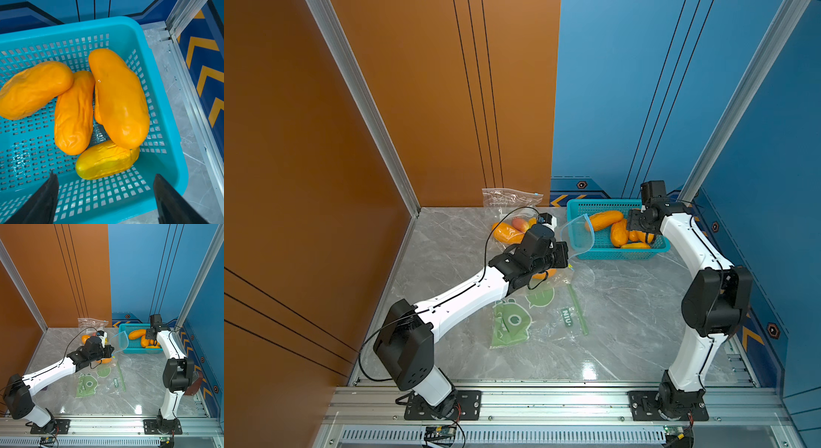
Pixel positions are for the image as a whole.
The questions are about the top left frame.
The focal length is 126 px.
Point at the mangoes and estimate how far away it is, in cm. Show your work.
Location: (74, 112)
Edges: (72, 155), (76, 72)
Size in pixels = √((76 − 72)² + (155 − 72)²) = 83 px
Real size ≈ 14.2 cm
Distance = focal length × real size ÷ size in pixels = 126 × 14.2 ÷ 83 = 21.6 cm
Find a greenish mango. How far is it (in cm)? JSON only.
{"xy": [107, 161], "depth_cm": 20.7}
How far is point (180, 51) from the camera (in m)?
0.380
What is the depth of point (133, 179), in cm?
19.4
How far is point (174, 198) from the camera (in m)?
0.069
